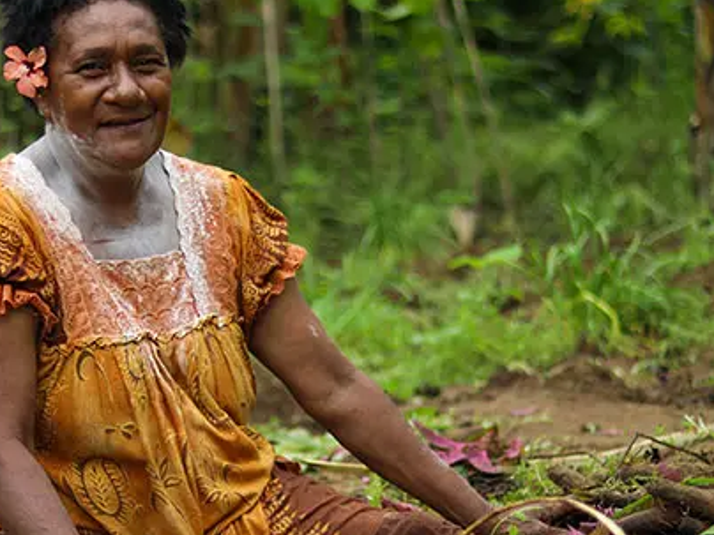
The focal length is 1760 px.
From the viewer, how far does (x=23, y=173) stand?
317 centimetres

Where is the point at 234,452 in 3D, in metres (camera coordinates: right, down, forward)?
(-0.23, 0.35, 3.30)

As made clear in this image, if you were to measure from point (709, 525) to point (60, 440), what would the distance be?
1.26 m

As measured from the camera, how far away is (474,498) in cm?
330

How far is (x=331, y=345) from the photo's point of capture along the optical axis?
11.1ft

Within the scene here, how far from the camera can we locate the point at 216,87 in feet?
25.9

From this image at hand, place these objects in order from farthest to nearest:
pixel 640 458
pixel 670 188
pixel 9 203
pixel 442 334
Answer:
pixel 670 188
pixel 442 334
pixel 640 458
pixel 9 203

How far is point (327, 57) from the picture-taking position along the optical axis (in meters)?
7.90

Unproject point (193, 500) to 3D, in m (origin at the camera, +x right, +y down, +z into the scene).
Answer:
(-0.30, 0.43, 3.20)

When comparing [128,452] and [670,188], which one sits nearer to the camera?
[128,452]

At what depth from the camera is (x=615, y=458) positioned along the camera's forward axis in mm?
4125

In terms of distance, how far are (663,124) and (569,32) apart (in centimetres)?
182

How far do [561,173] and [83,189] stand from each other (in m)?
4.82

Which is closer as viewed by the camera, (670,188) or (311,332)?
(311,332)

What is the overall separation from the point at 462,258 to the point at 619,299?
2.78 ft

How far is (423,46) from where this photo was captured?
26.4 ft

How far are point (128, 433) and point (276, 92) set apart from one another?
3.84 meters

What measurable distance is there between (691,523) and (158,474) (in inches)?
41.2

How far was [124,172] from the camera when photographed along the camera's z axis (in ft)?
10.3

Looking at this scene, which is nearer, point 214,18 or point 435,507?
point 435,507

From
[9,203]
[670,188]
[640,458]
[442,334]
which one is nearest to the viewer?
[9,203]

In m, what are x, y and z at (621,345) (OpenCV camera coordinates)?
(0.81, 0.24, 5.44)

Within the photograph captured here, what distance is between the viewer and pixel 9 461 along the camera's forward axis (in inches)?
116
